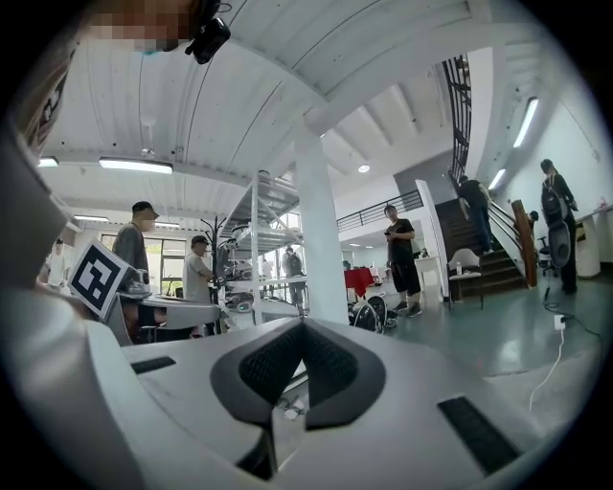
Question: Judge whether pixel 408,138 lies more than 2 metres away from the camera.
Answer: Yes.

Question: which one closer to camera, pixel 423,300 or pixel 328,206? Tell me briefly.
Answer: Out of pixel 423,300 and pixel 328,206, closest to the camera is pixel 328,206.

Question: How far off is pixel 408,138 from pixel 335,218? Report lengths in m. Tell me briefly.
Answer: The direct distance between pixel 335,218 and pixel 408,138 works out to 6.04 metres.

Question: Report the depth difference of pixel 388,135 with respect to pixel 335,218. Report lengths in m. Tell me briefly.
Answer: Pixel 388,135 is more remote from the camera than pixel 335,218 by 2.85 metres.

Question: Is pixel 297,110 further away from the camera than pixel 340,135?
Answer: No.

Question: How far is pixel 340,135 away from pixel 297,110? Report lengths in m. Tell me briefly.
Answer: Taking depth into account, pixel 340,135 and pixel 297,110 are 3.84 metres apart.

